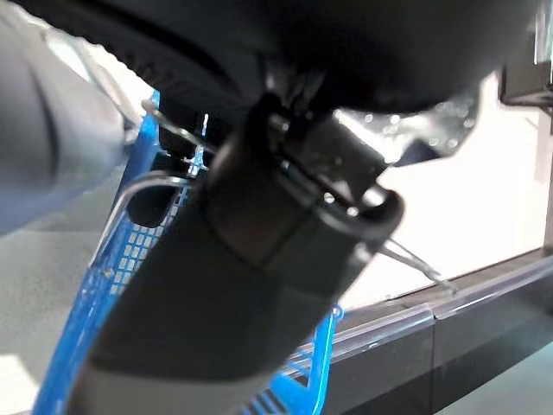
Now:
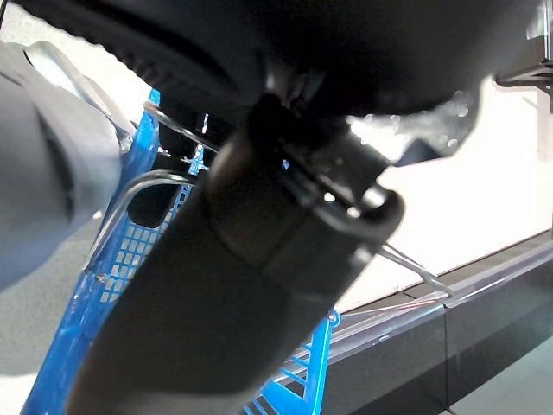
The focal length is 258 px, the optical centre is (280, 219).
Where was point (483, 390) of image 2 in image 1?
[466, 401]
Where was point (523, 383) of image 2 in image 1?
[505, 396]
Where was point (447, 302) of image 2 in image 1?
[437, 313]
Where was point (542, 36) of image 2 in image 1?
[548, 62]
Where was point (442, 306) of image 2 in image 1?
[432, 317]
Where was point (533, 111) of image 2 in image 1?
[533, 132]
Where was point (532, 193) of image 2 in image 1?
[527, 211]
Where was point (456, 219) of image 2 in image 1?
[451, 232]
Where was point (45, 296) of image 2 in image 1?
[43, 284]
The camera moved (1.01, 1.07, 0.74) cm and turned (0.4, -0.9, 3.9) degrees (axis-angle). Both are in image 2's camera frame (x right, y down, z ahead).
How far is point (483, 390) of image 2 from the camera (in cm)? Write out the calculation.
In image 1: (466, 401)
Lens distortion: small
Without the rotation = (466, 401) rotated by (-0.4, 0.9, -3.9) degrees = (485, 392)
Shift in x = 485 - 483 = 2 px, too small to triangulate
Estimated depth ≈ 69.9 cm
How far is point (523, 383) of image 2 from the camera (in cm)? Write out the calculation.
In image 1: (505, 396)
Lens distortion: too large to triangulate
Estimated depth ≈ 69.2 cm
